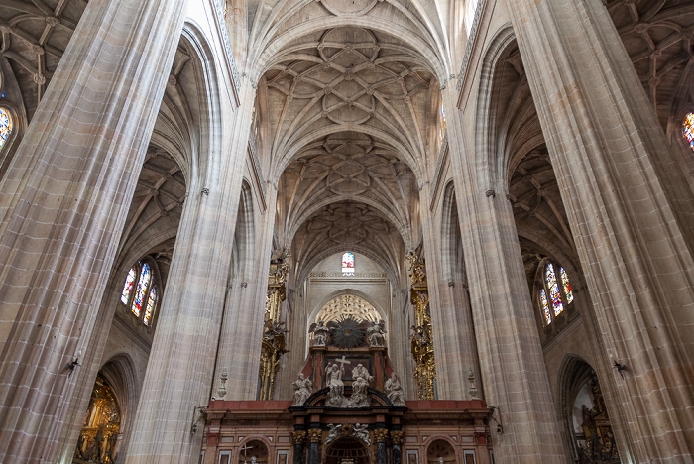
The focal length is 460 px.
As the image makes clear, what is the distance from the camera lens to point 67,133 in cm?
595

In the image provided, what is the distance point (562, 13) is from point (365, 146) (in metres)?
17.8

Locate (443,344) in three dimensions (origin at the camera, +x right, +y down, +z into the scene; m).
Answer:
(3.43, 4.00, 16.41)

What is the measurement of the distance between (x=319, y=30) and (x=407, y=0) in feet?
11.9

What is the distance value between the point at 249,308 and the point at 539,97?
12.7m

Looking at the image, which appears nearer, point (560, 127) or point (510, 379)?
point (560, 127)

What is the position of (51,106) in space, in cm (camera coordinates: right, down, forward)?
(-386, -163, 602)

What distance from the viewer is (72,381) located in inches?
209

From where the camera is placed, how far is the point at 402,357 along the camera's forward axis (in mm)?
29406

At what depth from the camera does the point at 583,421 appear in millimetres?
21234

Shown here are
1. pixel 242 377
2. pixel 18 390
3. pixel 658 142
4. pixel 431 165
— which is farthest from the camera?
pixel 431 165

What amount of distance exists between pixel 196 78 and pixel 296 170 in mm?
14041

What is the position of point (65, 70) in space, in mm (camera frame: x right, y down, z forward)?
(-3836, -2199, 6305)

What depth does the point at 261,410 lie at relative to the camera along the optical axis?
11.0 m

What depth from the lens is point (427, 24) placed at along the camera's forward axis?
1705 cm

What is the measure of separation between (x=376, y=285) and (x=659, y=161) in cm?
3156

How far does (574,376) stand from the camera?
22281 mm

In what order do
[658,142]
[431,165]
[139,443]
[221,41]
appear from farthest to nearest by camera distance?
[431,165]
[221,41]
[139,443]
[658,142]

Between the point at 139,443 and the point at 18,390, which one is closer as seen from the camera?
the point at 18,390

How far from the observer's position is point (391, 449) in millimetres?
10742

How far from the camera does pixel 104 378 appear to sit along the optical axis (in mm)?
22281

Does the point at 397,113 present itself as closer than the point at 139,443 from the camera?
No

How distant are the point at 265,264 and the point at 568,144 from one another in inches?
545
